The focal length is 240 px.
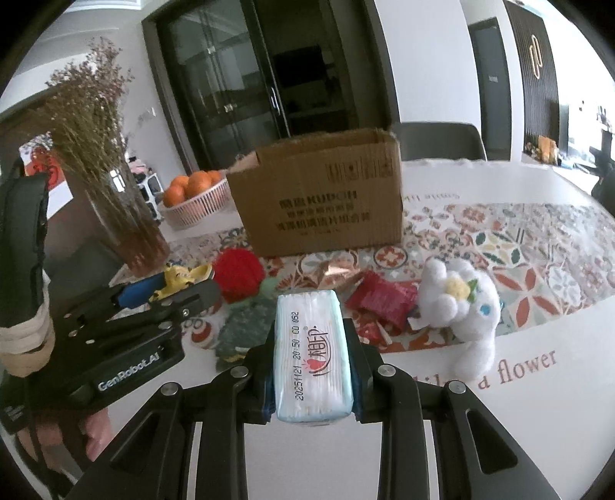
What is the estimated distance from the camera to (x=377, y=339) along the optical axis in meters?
0.218

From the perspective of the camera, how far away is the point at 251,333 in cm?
23.5

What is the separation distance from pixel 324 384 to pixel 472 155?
869 mm

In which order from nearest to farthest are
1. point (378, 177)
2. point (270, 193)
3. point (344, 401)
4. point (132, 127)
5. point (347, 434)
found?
point (344, 401), point (347, 434), point (378, 177), point (270, 193), point (132, 127)

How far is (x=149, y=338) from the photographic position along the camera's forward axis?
8.1 cm

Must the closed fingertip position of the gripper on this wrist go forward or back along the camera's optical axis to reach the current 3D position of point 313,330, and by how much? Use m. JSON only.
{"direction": "back", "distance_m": 0.044}

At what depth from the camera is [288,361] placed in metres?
0.078

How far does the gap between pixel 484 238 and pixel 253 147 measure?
1.614m

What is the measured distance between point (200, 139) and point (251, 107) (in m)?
0.487

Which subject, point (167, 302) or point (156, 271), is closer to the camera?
point (167, 302)

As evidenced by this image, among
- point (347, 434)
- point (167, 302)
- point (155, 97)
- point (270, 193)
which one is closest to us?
point (167, 302)

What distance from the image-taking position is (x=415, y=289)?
0.269m

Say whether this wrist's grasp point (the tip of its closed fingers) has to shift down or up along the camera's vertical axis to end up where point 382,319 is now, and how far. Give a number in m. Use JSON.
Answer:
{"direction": "down", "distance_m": 0.024}

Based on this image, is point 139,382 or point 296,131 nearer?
point 139,382

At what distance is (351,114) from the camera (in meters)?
1.408

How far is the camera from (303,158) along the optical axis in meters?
0.263

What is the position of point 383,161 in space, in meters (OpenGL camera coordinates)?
(0.087, 0.124, -0.256)

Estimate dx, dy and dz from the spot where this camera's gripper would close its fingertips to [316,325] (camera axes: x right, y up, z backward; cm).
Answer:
(0.1, 1.4, 4.2)

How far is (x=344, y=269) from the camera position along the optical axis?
276mm

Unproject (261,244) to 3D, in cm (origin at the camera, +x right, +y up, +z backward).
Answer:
(-7.6, 3.2, -36.1)

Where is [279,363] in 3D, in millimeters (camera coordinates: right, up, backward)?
(-11, -35, -78)

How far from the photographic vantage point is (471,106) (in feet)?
3.288

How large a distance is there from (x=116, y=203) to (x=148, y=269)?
0.171 m

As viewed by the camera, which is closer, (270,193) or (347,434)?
(347,434)

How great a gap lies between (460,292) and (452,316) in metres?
0.025

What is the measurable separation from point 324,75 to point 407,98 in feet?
1.935

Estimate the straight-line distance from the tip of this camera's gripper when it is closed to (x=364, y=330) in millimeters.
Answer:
112
